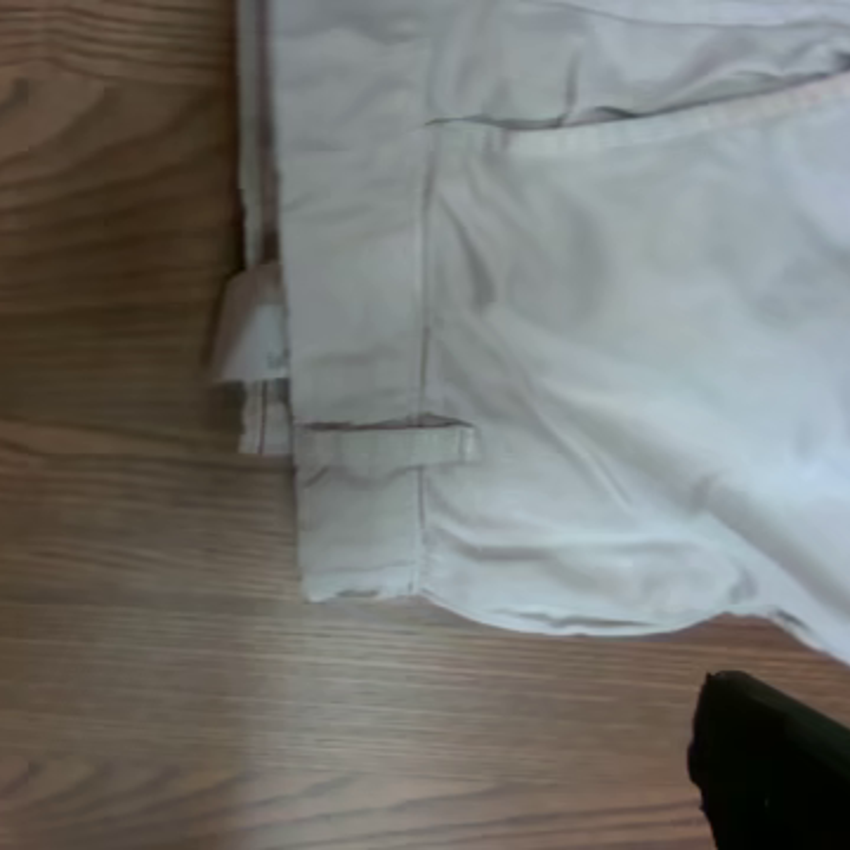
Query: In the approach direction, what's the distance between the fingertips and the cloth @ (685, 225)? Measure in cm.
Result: 20.7 centimeters
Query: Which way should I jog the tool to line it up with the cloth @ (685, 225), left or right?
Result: Right
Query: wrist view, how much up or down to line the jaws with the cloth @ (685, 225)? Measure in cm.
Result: 1.7 centimeters up
